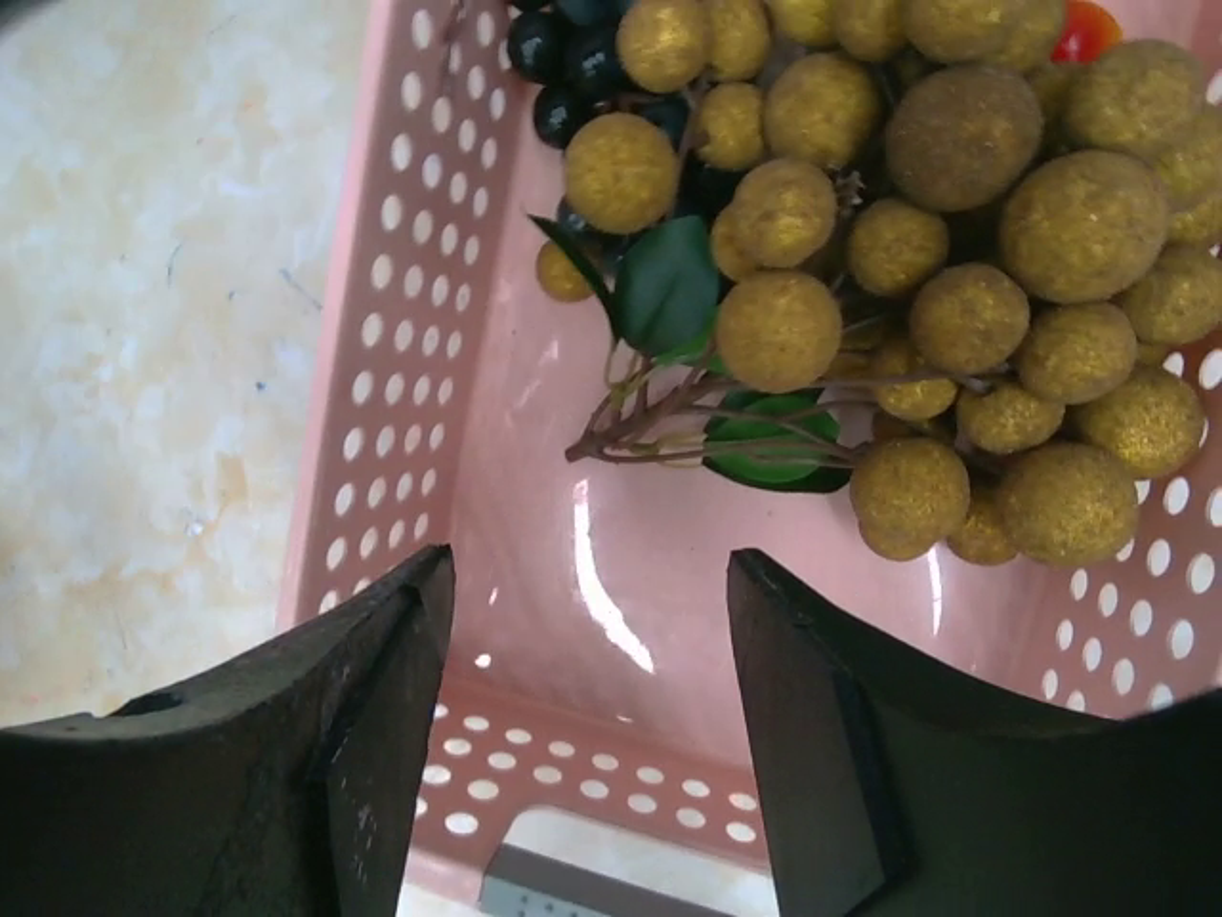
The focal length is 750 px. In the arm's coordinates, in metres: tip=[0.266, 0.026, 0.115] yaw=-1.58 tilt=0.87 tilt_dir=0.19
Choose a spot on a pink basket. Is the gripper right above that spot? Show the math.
Pink basket: at (411, 325)
Spot straight below the gripper: (663, 518)
Gap right in the image ≈ -0.064 m
Gap up in the image ≈ 0.056 m
Image right, in the arm's axes = (cos(yaw), sin(yaw)) = (cos(-1.58), sin(-1.58)) = (-0.009, -1.000)
Image up, in the arm's axes = (-sin(yaw), cos(yaw)) = (1.000, -0.009)
Move = gap right × image right + gap up × image up = -0.064 × (-0.009, -1.000) + 0.056 × (1.000, -0.009) = (0.057, 0.063) m
New position = tip + move = (0.266, 0.026) + (0.057, 0.063) = (0.323, 0.089) m
Length of the move = √(0.057² + 0.063²) = 0.085 m
Lined up (within 0.02 m)? 0.085 ≥ 0.02, so no
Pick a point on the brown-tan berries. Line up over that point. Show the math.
Brown-tan berries: at (917, 268)
Spot straight below the gripper: (663, 518)
Gap right in the image ≈ 0.064 m
Gap up in the image ≈ 0.062 m
Image right, in the arm's axes = (cos(yaw), sin(yaw)) = (cos(-1.58), sin(-1.58)) = (-0.009, -1.000)
Image up, in the arm's axes = (-sin(yaw), cos(yaw)) = (1.000, -0.009)
Move = gap right × image right + gap up × image up = 0.064 × (-0.009, -1.000) + 0.062 × (1.000, -0.009) = (0.061, -0.065) m
New position = tip + move = (0.266, 0.026) + (0.061, -0.065) = (0.327, -0.039) m
Length of the move = √(0.061² + (-0.065)²) = 0.089 m
Lined up before the move (within 0.02 m)? 0.089 ≥ 0.02, so no
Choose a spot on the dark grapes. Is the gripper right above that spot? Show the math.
Dark grapes: at (573, 58)
Spot straight below the gripper: (663, 518)
Gap right in the image ≈ -0.018 m
Gap up in the image ≈ 0.127 m
Image right, in the arm's axes = (cos(yaw), sin(yaw)) = (cos(-1.58), sin(-1.58)) = (-0.009, -1.000)
Image up, in the arm's axes = (-sin(yaw), cos(yaw)) = (1.000, -0.009)
Move = gap right × image right + gap up × image up = -0.018 × (-0.009, -1.000) + 0.127 × (1.000, -0.009) = (0.127, 0.017) m
New position = tip + move = (0.266, 0.026) + (0.127, 0.017) = (0.393, 0.043) m
Length of the move = √(0.127² + 0.017²) = 0.128 m
Lined up (within 0.02 m)? 0.128 ≥ 0.02, so no
